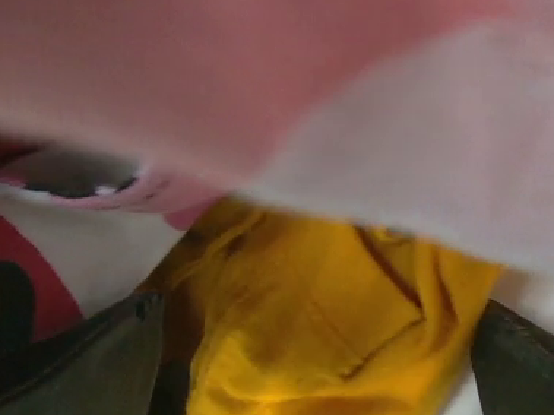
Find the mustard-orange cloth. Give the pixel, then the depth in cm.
<310, 376>, 14.9 cm
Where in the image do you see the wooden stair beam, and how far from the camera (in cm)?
I can't tell, because I don't see any wooden stair beam.
